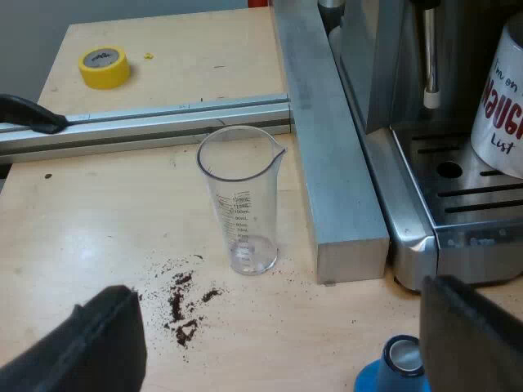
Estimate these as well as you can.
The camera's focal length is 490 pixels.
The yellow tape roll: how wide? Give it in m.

0.053 m.

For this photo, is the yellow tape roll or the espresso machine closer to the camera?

The espresso machine.

